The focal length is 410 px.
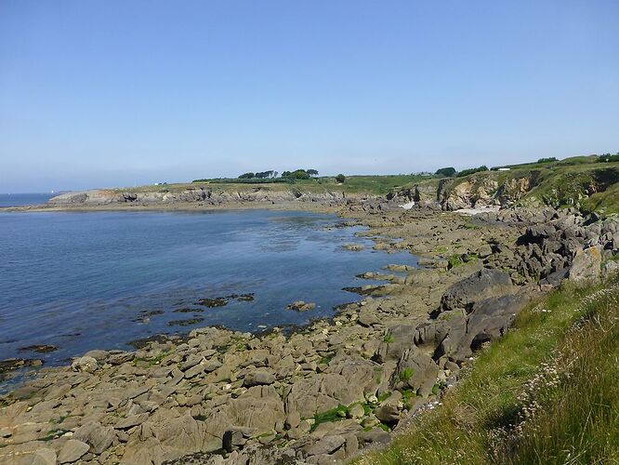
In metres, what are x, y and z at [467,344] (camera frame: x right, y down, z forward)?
(6.76, 4.80, 17.58)

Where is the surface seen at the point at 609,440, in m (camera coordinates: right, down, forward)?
(2.79, 1.93, 3.81)

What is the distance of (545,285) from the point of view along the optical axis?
912 inches

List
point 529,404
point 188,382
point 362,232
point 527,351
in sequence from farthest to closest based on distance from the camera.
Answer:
point 362,232 > point 188,382 > point 527,351 > point 529,404

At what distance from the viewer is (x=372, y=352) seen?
21.1 m

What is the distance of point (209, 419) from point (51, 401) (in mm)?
9012

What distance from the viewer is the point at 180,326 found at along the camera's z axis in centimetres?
2920

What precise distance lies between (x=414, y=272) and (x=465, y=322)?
74.3 ft

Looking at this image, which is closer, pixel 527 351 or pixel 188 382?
pixel 527 351

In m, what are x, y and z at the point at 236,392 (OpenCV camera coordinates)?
(-3.22, 7.07, 18.06)

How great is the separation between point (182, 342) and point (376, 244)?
3871cm

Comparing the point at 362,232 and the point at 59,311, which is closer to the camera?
the point at 59,311

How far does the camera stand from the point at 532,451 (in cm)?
420

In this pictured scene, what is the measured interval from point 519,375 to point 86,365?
22029 mm

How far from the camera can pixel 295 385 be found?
16781 mm

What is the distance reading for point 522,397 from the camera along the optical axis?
593 centimetres

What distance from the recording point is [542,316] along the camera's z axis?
523 inches

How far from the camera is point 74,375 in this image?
21.6m

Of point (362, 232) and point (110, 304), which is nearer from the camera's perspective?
point (110, 304)

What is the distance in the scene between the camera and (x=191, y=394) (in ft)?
60.7

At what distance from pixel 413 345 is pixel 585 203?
5660 centimetres

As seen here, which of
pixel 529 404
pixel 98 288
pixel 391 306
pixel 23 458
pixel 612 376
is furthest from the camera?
pixel 98 288

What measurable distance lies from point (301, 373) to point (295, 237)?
5293 centimetres
